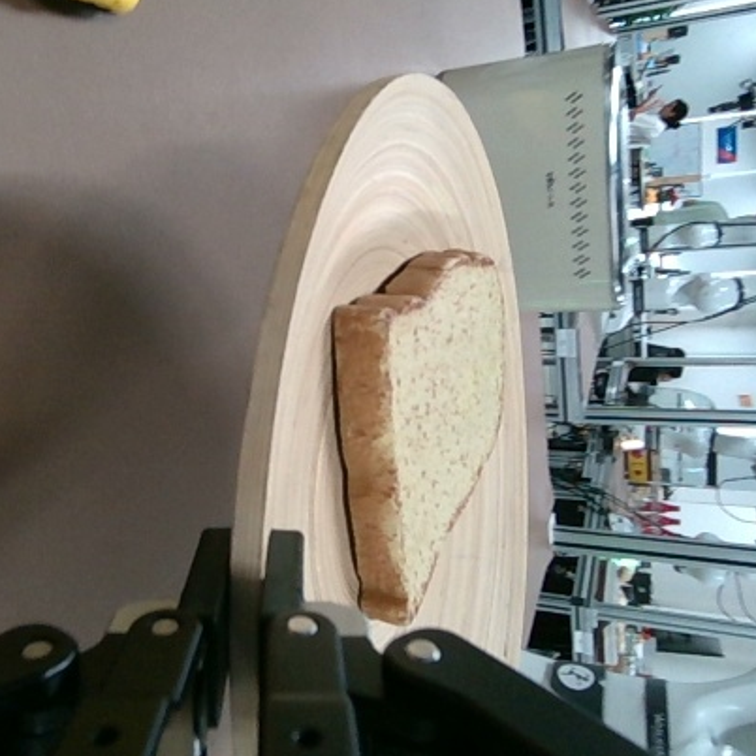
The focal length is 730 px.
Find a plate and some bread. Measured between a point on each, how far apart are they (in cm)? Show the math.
Plate: pixel (382, 226), depth ≈ 22.7 cm
Bread: pixel (431, 393), depth ≈ 23.0 cm
Difference in the image plane ≈ 5.5 cm
Depth difference = 23.0 − 22.7 = 0.3 cm
Total distance = √(difference in the image plane² + depth difference²) = √(5.5² + 0.3²) = 5.5 cm
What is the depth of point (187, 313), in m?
0.357
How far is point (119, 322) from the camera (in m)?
0.312
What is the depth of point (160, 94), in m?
0.342
